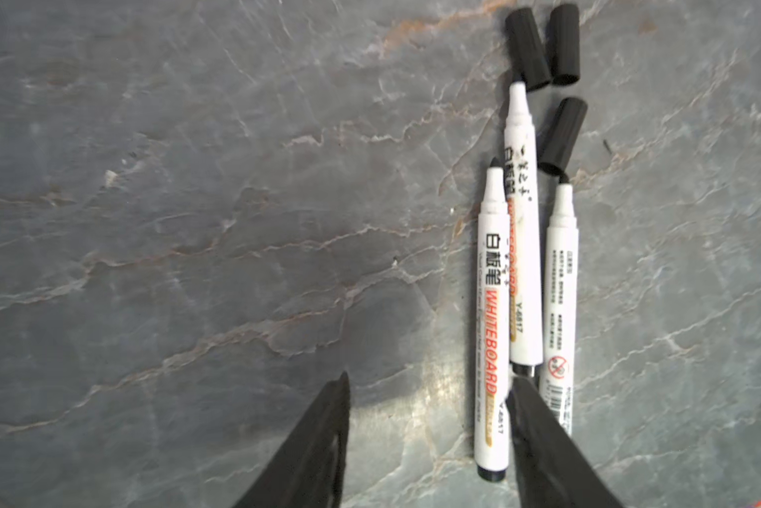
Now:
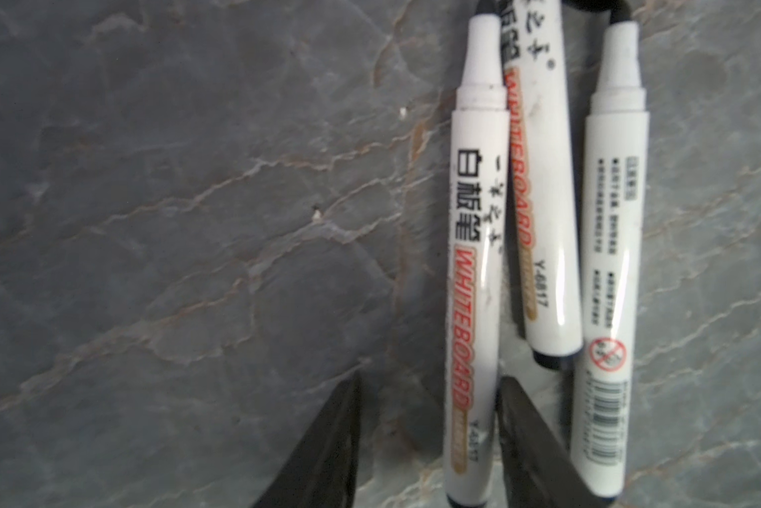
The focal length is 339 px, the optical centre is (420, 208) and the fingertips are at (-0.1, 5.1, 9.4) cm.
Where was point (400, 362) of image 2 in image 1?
[431, 369]
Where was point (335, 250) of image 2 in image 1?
[402, 286]
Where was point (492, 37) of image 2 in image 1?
[500, 179]
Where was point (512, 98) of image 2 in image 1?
[510, 212]
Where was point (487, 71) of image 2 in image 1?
[498, 195]
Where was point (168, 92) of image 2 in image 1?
[324, 179]
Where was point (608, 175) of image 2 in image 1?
[558, 259]
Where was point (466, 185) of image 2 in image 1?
[491, 253]
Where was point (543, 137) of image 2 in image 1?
[524, 234]
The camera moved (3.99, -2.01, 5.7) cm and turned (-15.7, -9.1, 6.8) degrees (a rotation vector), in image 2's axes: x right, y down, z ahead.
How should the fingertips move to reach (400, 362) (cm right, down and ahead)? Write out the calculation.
Same point in image 1: (431, 369)
Lens distortion: small
Without the rotation = (431, 369) rotated by (15.7, 9.1, -6.8) degrees = (495, 263)
Parallax in y = 263 - 362 = -99 px
Pixels from centre = 263 - 208 = 55 px
Depth = (focal length × move down - pixels from centre × move ahead) / parallax = (339 × (-2.01) - 55 × 5.7) / (-99) = (-681.39 - 313.5) / (-99) = -994.89 / (-99) = 10.0 cm
Right of the camera ≈ -0.6 cm
Down from the camera ≈ 4.3 cm
Offset = (right, down, depth) - fingertips = (-0.6, 4.3, 10.0) - (-0.1, 5.1, 9.4) = (-0.5, -0.8, 0.6) cm
Would the fingertips close on that exact spot? maybe
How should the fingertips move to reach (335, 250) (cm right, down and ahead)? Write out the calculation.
Same point in image 1: (402, 286)
Lens distortion: small
Without the rotation = (402, 286) rotated by (15.7, 9.1, -6.8) degrees = (460, 190)
Parallax in x = 460 - 335 = 125 px
Pixels from centre = 460 - 420 = 40 px
Depth = (focal length × move right - pixels from centre × move ahead) / parallax = (339 × 3.99 - 40 × 5.7) / 125 = (1352.61 - 228) / 125 = 1124.61 / 125 = 9.0 cm
Right of the camera = (x - centre x) × depth / focal length = (335 - 420) × 9.0 / 339 = -2.3 cm
Down from the camera = (y - centre y) × depth / focal length = (250 - 208) × 9.0 / 339 = 1.1 cm
Offset = (right, down, depth) - fingertips = (-2.3, 1.1, 9.0) - (-0.1, 5.1, 9.4) = (-2.2, -4.0, -0.4) cm
Would the fingertips close on that exact spot? no
